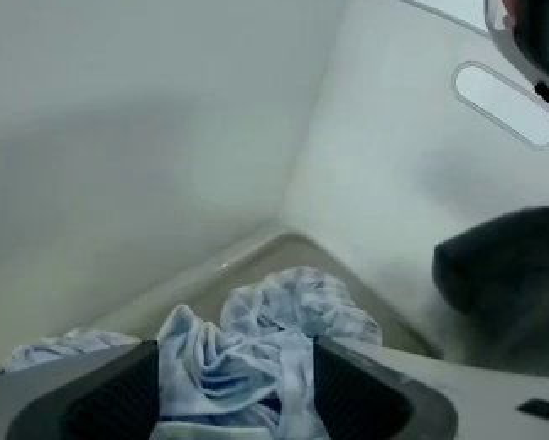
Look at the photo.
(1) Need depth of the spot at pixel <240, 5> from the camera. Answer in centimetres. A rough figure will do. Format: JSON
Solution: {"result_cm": 20}
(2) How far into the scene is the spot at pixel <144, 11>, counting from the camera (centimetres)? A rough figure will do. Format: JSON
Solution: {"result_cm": 14}
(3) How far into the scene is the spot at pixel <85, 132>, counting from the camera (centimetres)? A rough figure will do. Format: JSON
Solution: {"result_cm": 16}
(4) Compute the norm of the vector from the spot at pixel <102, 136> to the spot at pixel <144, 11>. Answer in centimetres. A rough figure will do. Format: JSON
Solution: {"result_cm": 11}
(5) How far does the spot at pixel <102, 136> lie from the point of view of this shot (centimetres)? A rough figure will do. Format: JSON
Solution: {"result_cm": 18}
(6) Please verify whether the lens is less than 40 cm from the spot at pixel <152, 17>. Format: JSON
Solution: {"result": true}
